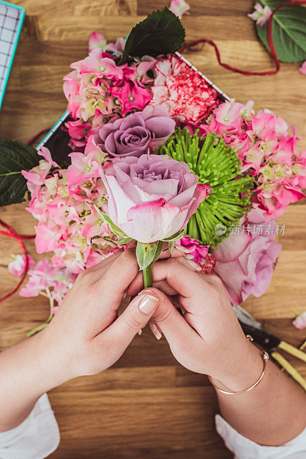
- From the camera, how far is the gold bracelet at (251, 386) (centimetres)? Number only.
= 55
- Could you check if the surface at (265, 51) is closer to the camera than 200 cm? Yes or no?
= yes
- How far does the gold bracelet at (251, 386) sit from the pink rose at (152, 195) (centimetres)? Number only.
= 31
